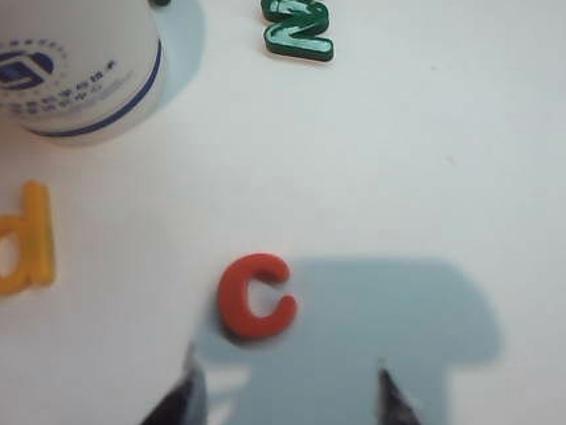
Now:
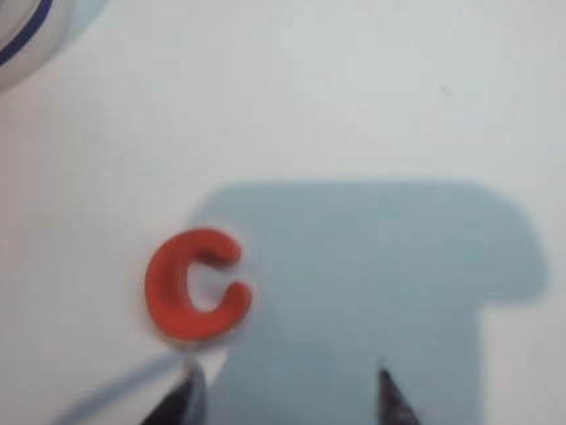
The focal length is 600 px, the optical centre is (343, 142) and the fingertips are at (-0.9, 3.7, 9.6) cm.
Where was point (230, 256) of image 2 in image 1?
[283, 276]
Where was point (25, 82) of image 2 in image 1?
[128, 134]
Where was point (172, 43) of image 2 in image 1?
[241, 111]
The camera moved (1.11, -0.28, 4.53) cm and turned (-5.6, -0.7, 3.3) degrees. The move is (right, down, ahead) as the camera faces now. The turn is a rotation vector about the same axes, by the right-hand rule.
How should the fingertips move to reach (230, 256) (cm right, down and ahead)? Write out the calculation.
Same point in image 1: (283, 276)
Lens distortion: small
With the camera's turn undone = (283, 276) rotated by (5.6, 0.7, -3.3) degrees = (297, 218)
Parallax in x = 297 - 230 = 67 px
Pixels from centre = 297 - 343 = -46 px
Depth = (focal length × move right - pixels from centre × move ahead) / parallax = (600 × 1.11 - (-46) × 4.53) / 67 = (666 - (-208.38)) / 67 = 874.38 / 67 = 13.1 cm
Right of the camera = (x - centre x) × depth / focal length = (230 - 343) × 13.1 / 600 = -2.5 cm
Down from the camera = (y - centre y) × depth / focal length = (256 - 142) × 13.1 / 600 = 2.5 cm
From the fingertips = (right, down, depth) - fingertips = (-2.5, 2.5, 13.1) - (-0.9, 3.7, 9.6) = (-1.6, -1.2, 3.5) cm
Between the fingers? no
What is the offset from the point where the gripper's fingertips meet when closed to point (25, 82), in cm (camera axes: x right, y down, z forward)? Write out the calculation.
Same point in image 1: (128, 134)
Lens distortion: small
With the camera's turn undone = (128, 134) rotated by (5.6, 0.7, -3.3) degrees = (133, 88)
Parallax in x = 133 - 25 = 108 px
Pixels from centre = 133 - 343 = -210 px
Depth = (focal length × move right - pixels from centre × move ahead) / parallax = (600 × 1.11 - (-210) × 4.53) / 108 = (666 - (-951.3)) / 108 = 1617.3 / 108 = 15.0 cm
Right of the camera = (x - centre x) × depth / focal length = (25 - 343) × 15.0 / 600 = -8.0 cm
Down from the camera = (y - centre y) × depth / focal length = (82 - 142) × 15.0 / 600 = -1.5 cm
From the fingertips = (right, down, depth) - fingertips = (-8.0, -1.5, 15.0) - (-0.9, 3.7, 9.6) = (-7.1, -5.2, 5.4) cm
Between the fingers? no
